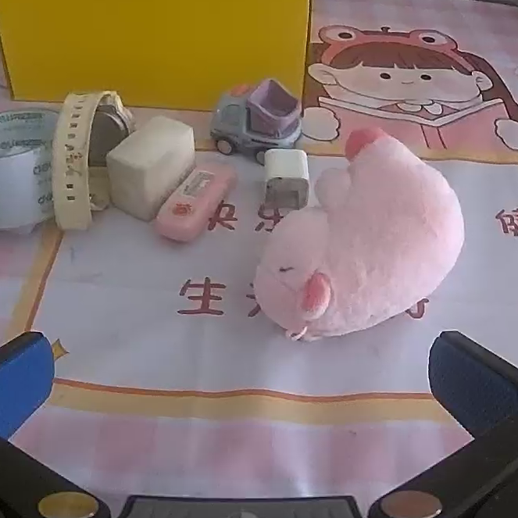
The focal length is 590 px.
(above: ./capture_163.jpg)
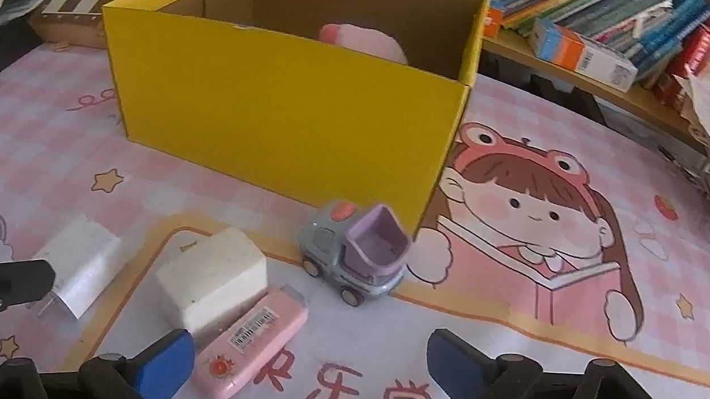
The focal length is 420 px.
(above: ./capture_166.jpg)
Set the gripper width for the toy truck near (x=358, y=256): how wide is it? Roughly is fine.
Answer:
2 inches
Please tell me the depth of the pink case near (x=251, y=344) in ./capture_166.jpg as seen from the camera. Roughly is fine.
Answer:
8 inches
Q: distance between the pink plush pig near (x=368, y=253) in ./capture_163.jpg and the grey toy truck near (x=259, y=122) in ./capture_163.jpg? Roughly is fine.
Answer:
6 inches
